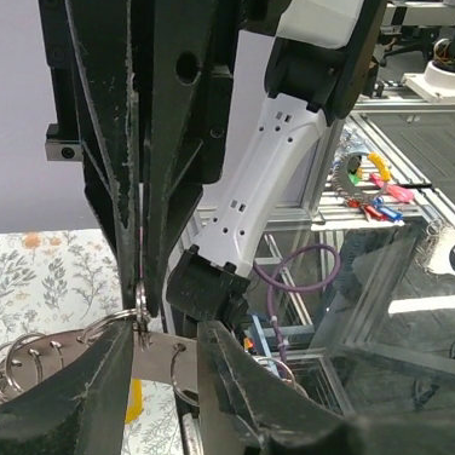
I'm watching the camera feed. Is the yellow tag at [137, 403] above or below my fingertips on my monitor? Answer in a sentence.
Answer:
In the image, the yellow tag at [137, 403] is below the fingertips.
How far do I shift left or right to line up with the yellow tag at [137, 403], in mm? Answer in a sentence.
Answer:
Measured sideways from the fingers, the position of the yellow tag at [137, 403] is 38mm to the left.
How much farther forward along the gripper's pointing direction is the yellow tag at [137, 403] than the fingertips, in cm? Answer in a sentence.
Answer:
To be level with the yellow tag at [137, 403], the gripper must still advance 15.2cm.
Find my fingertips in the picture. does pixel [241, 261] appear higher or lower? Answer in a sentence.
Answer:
In the picture, pixel [241, 261] appears higher than the fingertips.
